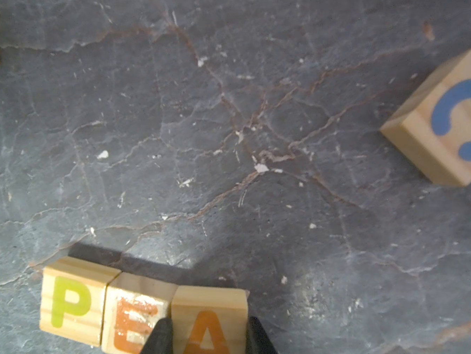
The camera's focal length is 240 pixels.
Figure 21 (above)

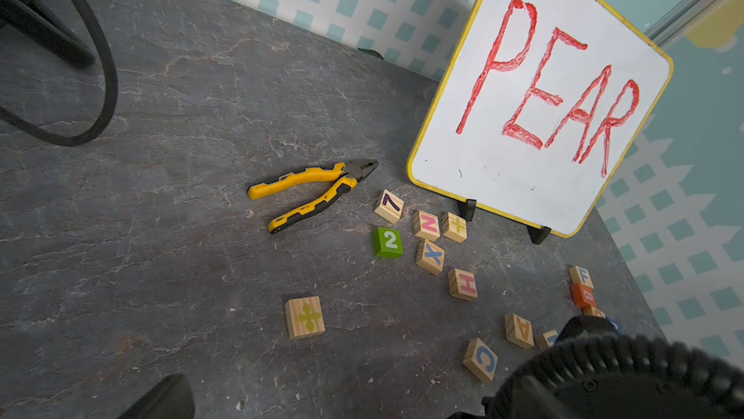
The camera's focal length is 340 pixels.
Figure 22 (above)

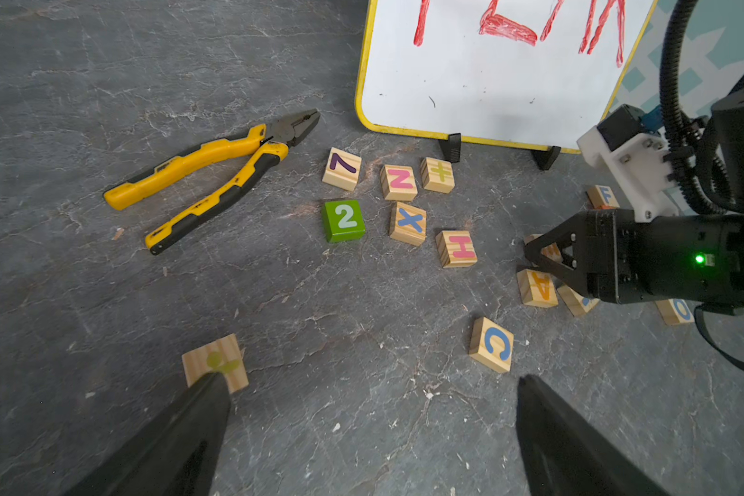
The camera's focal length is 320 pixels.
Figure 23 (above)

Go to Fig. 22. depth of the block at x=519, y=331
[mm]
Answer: 413 mm
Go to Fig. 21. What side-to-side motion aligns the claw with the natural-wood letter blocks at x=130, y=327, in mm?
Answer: 35 mm left
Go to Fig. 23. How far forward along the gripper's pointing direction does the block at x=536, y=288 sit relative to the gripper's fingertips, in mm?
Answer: 174 mm
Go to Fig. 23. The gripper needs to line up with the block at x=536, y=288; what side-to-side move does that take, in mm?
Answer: 157 mm right
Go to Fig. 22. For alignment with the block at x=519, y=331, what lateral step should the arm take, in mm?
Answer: 208 mm right
